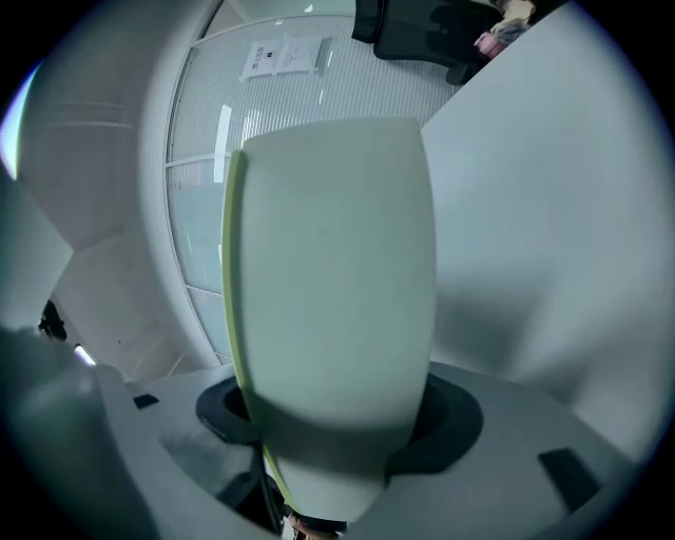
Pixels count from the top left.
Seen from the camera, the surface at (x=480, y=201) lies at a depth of 20.5 cm.
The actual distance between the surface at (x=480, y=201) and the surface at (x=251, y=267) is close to 33.6 cm.
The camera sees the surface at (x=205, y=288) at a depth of 115.0 cm.
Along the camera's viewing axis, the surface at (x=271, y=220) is 5.1 cm out.
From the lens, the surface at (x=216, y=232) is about 91.2 cm away.
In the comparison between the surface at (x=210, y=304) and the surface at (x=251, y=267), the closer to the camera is the surface at (x=251, y=267).
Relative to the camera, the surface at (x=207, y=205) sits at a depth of 82.5 cm.
